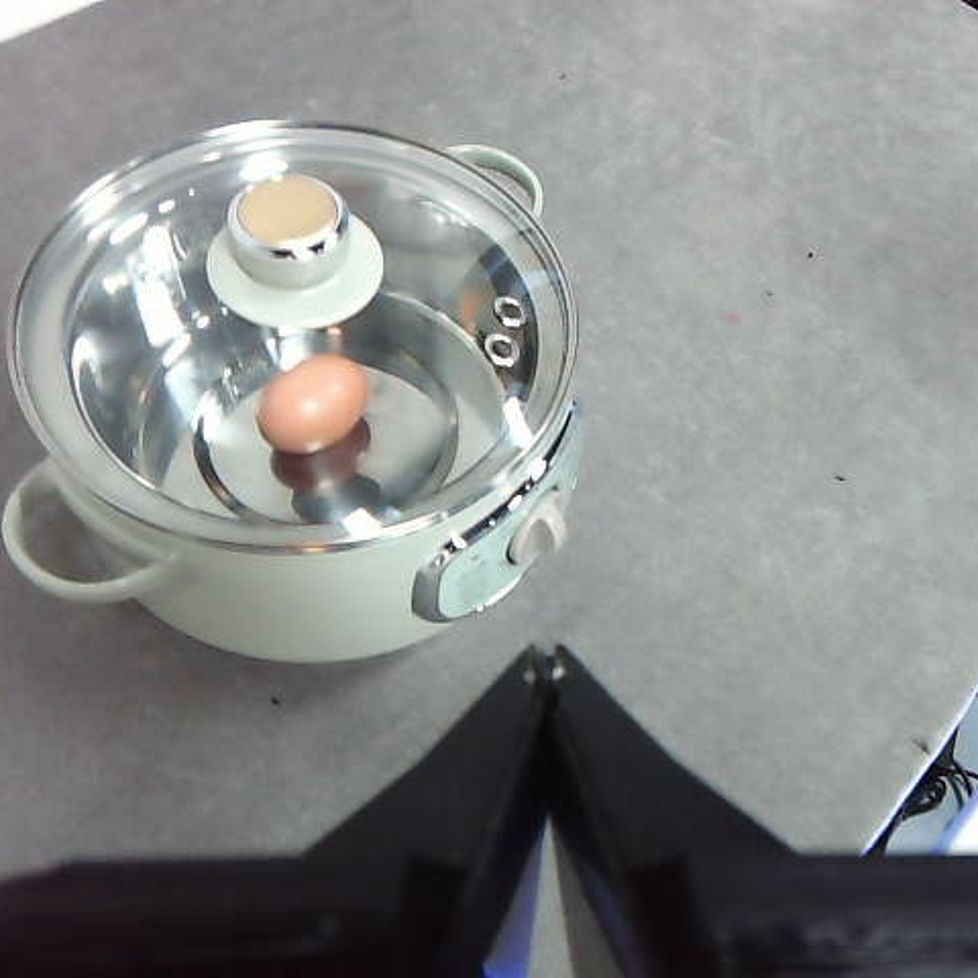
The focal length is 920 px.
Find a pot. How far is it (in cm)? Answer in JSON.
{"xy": [316, 602], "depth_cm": 38.7}
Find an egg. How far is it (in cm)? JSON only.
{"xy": [312, 406], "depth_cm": 45.6}
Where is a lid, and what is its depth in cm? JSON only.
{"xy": [143, 347], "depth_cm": 44.0}
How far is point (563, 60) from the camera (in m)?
0.73
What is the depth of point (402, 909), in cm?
5.4
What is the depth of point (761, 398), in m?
0.58
